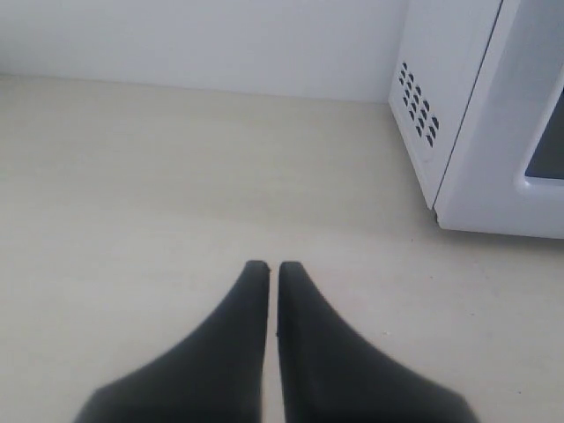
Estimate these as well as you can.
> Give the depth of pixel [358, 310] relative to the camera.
0.342m
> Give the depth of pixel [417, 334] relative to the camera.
0.326m
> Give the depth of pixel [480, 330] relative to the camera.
0.331m
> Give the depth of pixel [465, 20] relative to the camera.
0.369m
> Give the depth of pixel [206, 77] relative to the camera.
0.656m
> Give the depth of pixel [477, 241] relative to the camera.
0.415m
